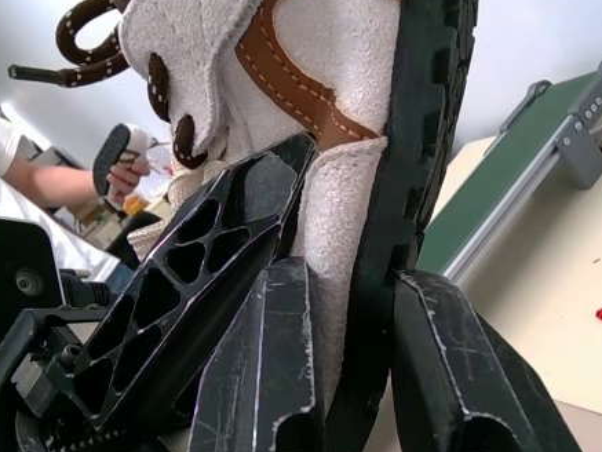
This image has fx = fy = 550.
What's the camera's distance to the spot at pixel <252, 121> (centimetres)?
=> 12.0
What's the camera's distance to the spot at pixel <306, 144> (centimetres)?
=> 10.9
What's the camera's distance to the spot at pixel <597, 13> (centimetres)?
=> 58.9
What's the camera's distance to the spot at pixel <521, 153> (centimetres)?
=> 56.5
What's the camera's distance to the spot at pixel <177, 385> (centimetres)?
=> 11.0
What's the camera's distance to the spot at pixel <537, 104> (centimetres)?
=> 63.7
